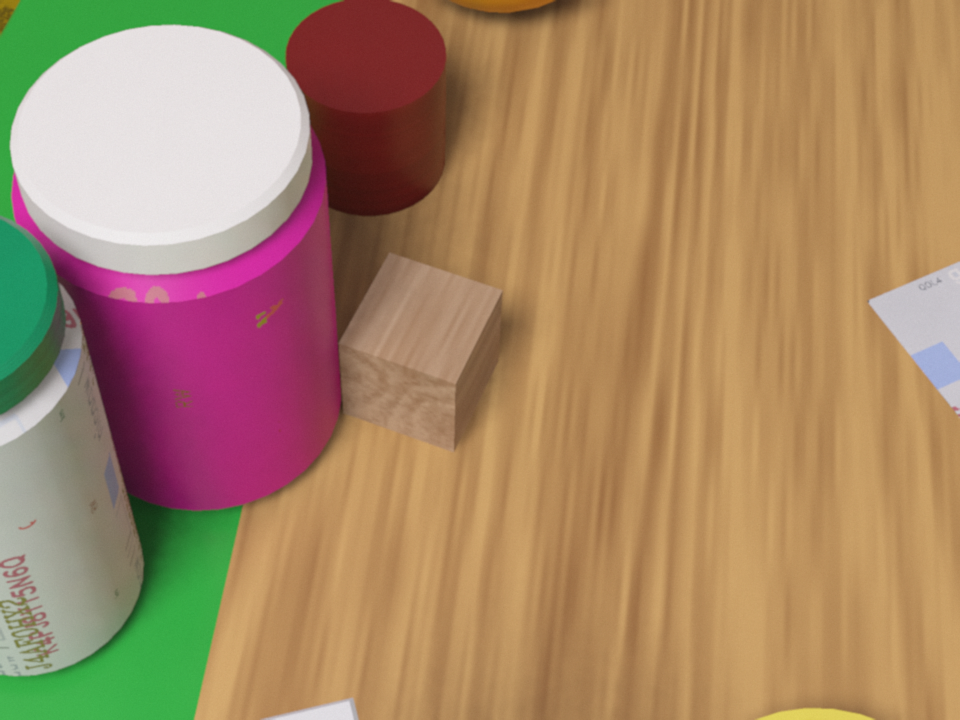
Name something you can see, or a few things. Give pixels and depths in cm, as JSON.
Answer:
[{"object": "cylinder", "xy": [373, 101], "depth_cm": 53.7}]

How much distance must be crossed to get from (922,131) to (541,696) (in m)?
0.25

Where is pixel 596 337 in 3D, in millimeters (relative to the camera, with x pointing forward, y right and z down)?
(548, 36, -7)

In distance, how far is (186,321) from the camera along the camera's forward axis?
0.43 meters

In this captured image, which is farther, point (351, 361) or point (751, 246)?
point (751, 246)

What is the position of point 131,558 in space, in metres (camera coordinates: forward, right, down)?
(0.473, -0.094, 0.053)

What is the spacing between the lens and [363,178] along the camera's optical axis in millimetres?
559

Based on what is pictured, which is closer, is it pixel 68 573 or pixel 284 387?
pixel 68 573

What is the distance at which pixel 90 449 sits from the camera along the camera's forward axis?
1.379 feet

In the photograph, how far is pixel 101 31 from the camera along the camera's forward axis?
0.62 m

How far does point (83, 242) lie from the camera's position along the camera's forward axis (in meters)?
0.41

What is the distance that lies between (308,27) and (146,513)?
0.16 metres

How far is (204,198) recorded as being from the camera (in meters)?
0.41

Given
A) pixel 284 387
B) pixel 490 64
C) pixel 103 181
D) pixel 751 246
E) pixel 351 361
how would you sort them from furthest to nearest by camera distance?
pixel 490 64 > pixel 751 246 > pixel 351 361 > pixel 284 387 > pixel 103 181

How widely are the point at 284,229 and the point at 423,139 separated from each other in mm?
133

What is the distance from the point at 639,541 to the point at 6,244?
204 millimetres

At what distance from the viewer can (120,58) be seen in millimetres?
441

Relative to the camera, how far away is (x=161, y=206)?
41.3 cm
